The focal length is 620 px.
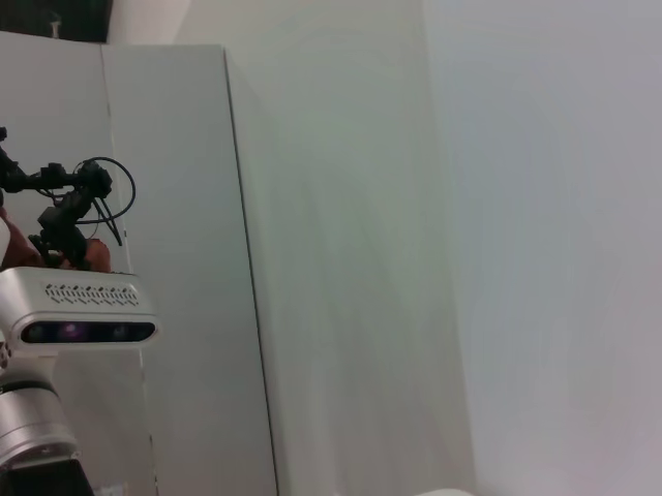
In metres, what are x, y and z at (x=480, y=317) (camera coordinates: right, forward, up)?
(0.165, 0.726, -0.078)

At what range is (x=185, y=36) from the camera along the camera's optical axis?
2.338 metres

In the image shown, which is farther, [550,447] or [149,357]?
[149,357]

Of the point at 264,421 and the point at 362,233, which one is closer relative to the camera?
the point at 362,233

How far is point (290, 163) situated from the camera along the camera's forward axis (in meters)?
1.528

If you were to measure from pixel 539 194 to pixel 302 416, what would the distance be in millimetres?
1124

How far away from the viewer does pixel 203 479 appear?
177.3cm

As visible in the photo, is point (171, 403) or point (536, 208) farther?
point (171, 403)

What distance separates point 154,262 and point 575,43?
56.67 inches

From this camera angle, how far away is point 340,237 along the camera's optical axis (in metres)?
1.309

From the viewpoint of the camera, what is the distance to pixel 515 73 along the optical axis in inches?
24.95

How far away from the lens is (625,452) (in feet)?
1.791

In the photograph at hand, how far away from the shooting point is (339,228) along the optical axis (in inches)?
51.61

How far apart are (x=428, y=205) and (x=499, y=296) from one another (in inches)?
13.40

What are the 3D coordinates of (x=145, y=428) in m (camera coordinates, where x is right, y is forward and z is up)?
(-0.534, 1.751, -0.495)

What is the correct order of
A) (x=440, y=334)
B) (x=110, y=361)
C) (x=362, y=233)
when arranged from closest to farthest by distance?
(x=440, y=334), (x=362, y=233), (x=110, y=361)

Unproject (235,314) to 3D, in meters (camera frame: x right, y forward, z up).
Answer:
(-0.298, 1.821, -0.188)

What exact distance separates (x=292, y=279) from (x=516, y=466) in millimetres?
951

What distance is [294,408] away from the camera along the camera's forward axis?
1.639 m

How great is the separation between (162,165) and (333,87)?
724mm

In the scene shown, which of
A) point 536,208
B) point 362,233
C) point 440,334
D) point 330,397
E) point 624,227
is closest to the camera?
point 624,227

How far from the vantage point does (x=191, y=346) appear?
1787 mm

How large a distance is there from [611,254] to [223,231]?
4.642ft
